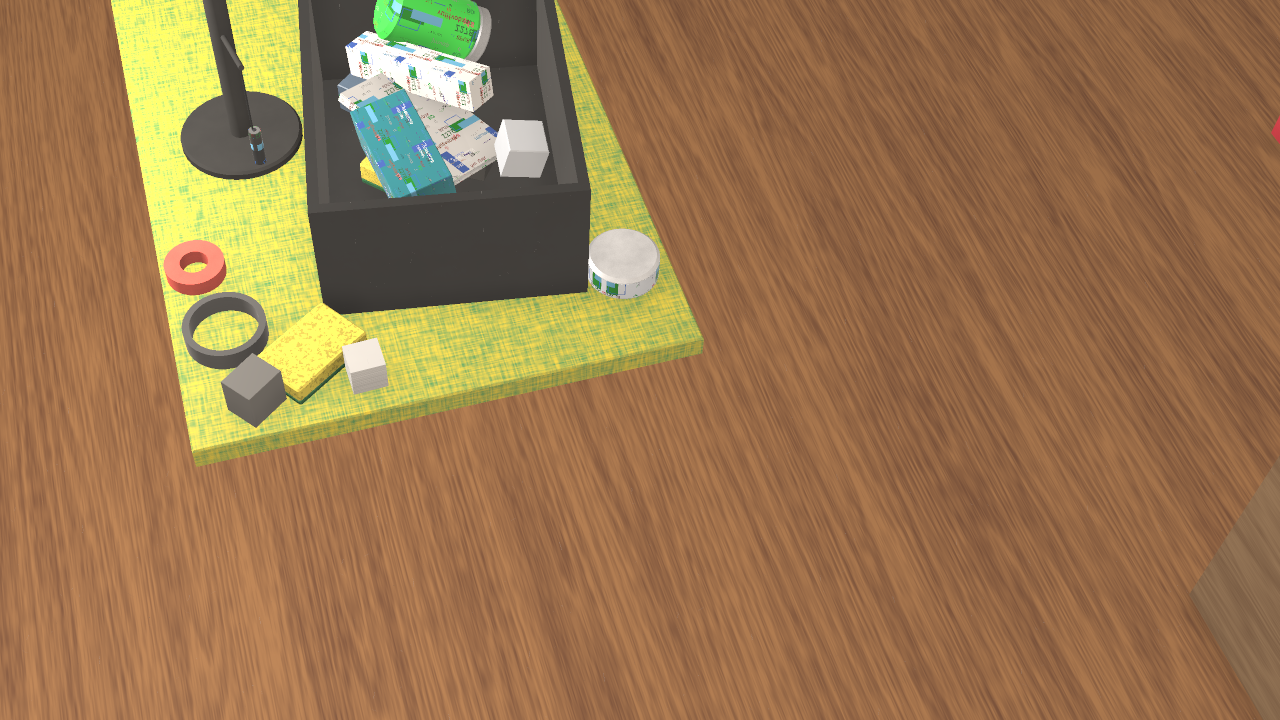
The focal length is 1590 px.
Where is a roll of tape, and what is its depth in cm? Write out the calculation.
Pixel: (218, 306)
Edges: (184, 340), (266, 320)
Apparent size = √((266 - 184)² + (340 - 320)²) = 84 px
Physical size ≈ 9.5 cm
Depth = focal length · physical size / apparent size = 1590 · 9.5 / 84 = 179.8 cm
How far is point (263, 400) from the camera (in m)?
1.685
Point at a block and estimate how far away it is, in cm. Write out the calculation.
Pixel: (521, 148)
Edges: (495, 147), (548, 149)
Apparent size = √((548 - 495)² + (149 - 147)²) = 53 px
Physical size ≈ 6.2 cm
Depth = focal length · physical size / apparent size = 1590 · 6.2 / 53 = 186.0 cm
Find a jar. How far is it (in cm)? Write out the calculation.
Pixel: (436, 25)
Edges: (375, 7), (489, 35)
Apparent size = √((489 - 375)² + (35 - 7)²) = 117 px
Physical size ≈ 13.7 cm
Depth = focal length · physical size / apparent size = 1590 · 13.7 / 117 = 186.2 cm
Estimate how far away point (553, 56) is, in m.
1.842
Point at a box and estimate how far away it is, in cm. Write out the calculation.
Pixel: (401, 148)
Edges: (373, 167), (430, 137)
Apparent size = √((430 - 373)² + (167 - 137)²) = 64 px
Physical size ≈ 7.0 cm
Depth = focal length · physical size / apparent size = 1590 · 7.0 / 64 = 173.9 cm
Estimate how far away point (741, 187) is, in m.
3.265
